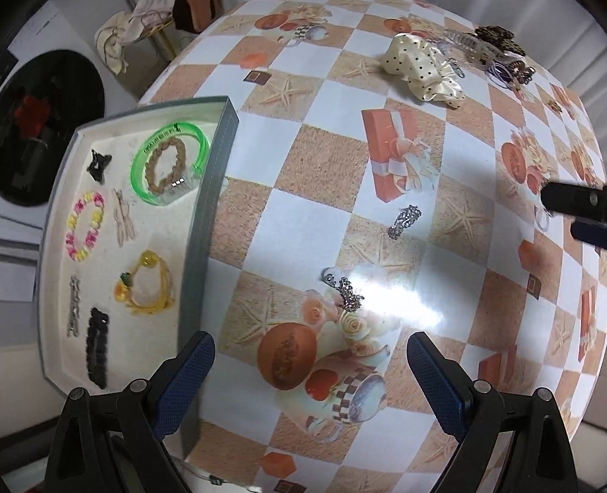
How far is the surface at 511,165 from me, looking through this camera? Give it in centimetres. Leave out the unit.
19.1
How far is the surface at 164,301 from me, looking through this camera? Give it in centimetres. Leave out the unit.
17.1
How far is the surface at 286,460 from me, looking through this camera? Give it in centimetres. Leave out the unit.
15.1
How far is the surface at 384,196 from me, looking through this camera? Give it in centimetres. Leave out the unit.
18.8
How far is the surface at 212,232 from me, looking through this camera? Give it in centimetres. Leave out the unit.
18.8
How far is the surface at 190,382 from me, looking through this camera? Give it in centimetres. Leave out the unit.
7.9
